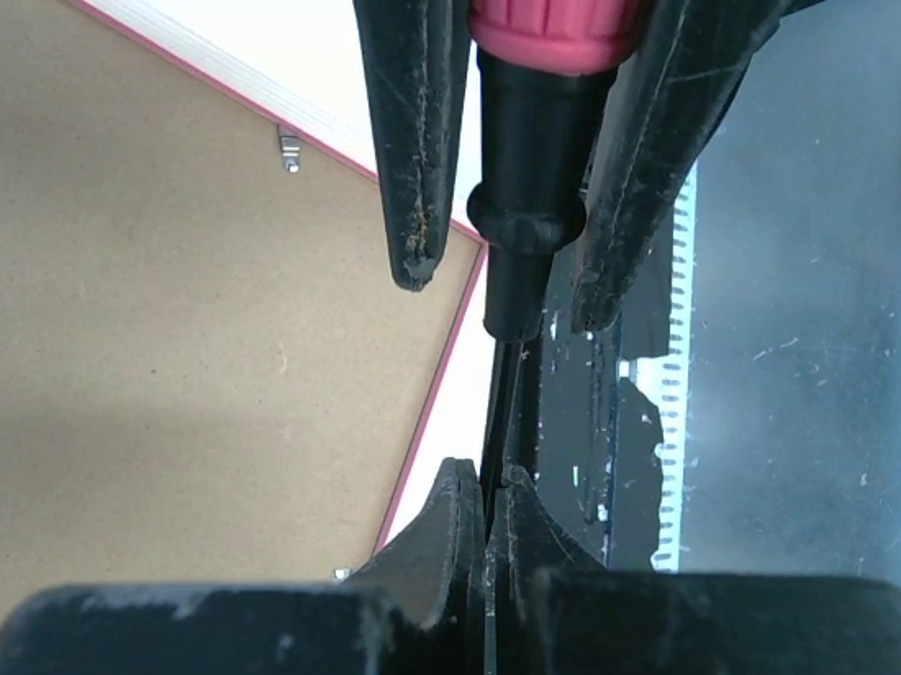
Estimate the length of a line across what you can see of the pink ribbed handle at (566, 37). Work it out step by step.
Physical size ~ 1.8 cm
Opposite edges: (474, 37), (638, 37)
Size in the image = 638 - 474 = 164 px
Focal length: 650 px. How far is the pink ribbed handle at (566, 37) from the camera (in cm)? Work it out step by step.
Distance from the camera = focal length * physical size / size in the image = 650 * 1.8 / 164 = 7.1 cm
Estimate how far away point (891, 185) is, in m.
0.603
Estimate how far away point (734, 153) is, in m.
0.481
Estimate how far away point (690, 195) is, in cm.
45.7
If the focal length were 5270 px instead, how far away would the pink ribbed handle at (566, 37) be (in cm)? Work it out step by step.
Distance from the camera = focal length * physical size / size in the image = 5270 * 1.8 / 164 = 57.8 cm
